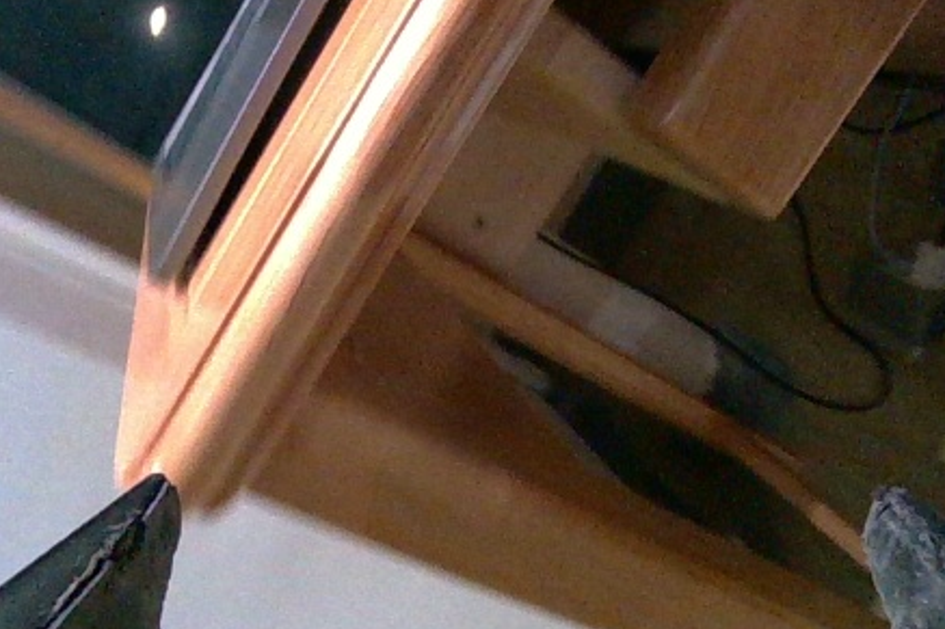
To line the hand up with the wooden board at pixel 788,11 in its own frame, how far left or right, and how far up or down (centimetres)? 7.2 cm to the right; 3.4 cm up.
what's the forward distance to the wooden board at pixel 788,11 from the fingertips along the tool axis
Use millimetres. 134 mm.
